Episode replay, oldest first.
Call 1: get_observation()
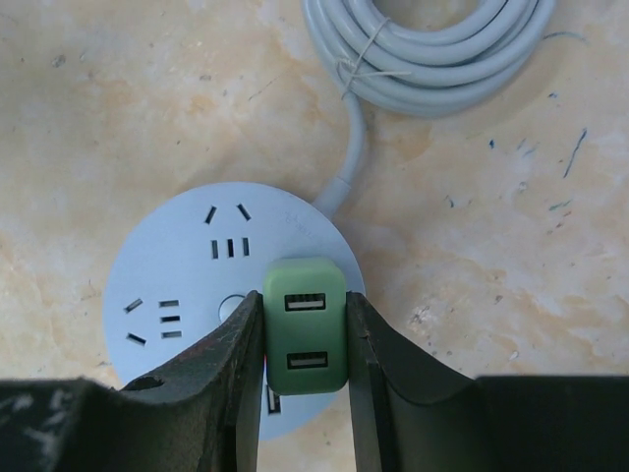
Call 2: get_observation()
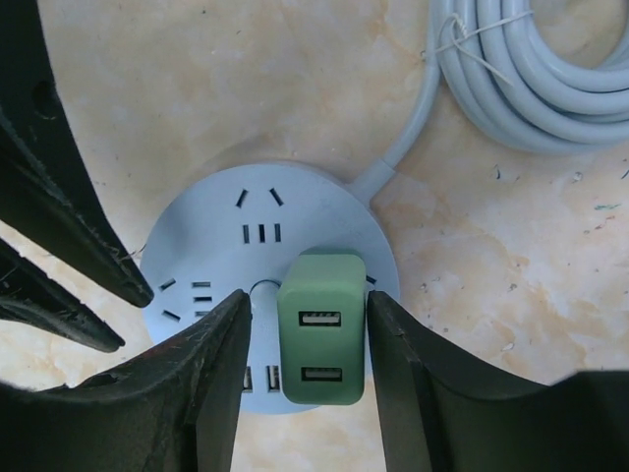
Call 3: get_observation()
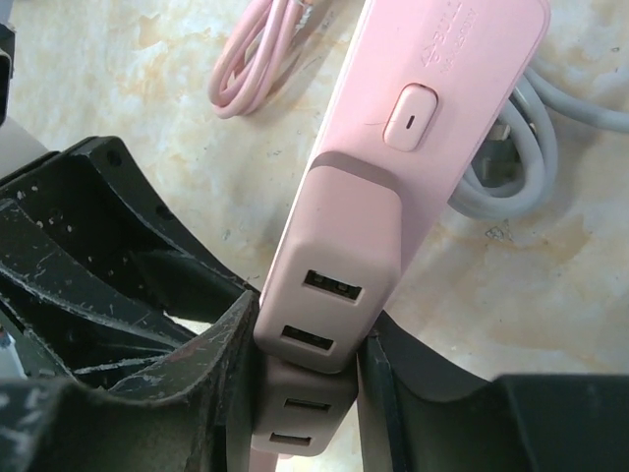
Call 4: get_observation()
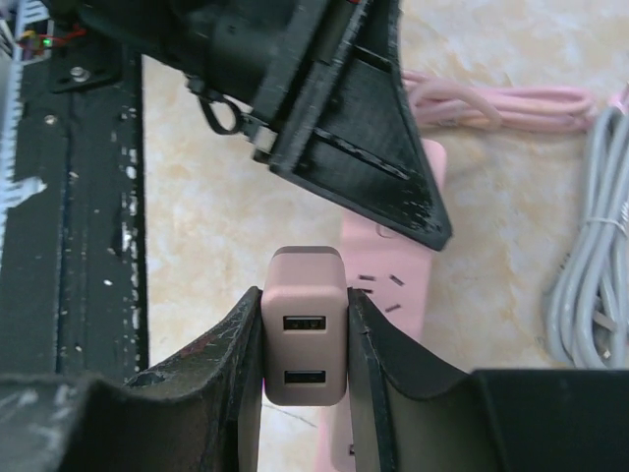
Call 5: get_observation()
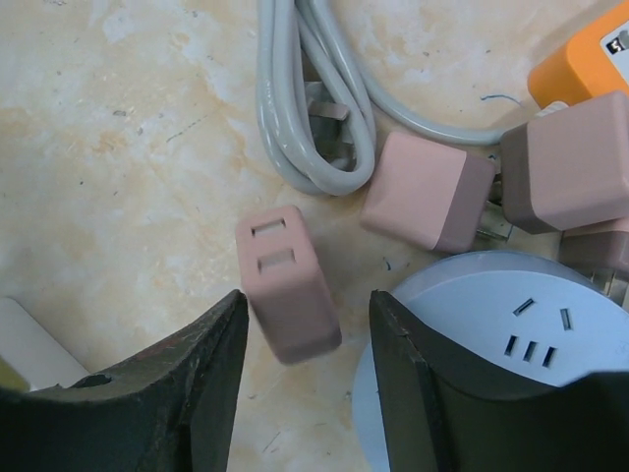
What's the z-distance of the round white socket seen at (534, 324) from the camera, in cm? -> 13.6 cm.
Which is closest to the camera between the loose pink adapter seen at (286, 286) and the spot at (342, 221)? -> The loose pink adapter seen at (286, 286).
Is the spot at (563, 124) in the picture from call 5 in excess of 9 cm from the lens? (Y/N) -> Y.
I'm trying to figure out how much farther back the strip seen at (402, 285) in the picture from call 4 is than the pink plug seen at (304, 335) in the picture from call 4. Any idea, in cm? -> 7.6 cm.
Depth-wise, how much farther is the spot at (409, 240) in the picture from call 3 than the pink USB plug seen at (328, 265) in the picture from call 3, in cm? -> 2.3 cm.
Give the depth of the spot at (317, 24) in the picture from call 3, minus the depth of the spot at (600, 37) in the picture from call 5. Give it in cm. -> 8.6 cm.
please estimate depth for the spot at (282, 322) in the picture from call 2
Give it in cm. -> 12.9 cm.
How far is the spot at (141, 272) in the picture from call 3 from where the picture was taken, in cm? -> 21.4 cm.
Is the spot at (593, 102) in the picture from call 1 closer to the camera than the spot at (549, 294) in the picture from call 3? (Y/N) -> N.
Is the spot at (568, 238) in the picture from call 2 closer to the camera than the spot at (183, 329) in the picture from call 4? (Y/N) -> Y.
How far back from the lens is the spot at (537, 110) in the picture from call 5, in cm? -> 19.2 cm.
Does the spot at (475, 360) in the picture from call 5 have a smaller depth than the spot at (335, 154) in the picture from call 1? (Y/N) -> Y.
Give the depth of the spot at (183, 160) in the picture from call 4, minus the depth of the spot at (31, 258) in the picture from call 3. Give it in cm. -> 20.1 cm.
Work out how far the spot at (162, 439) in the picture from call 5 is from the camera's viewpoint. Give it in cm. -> 6.5 cm.
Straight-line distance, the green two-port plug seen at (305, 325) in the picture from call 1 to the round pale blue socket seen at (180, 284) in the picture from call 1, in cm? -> 6.9 cm.
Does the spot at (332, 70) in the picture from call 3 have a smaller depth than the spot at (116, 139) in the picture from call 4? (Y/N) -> Y.
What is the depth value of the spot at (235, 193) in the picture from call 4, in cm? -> 33.9 cm.
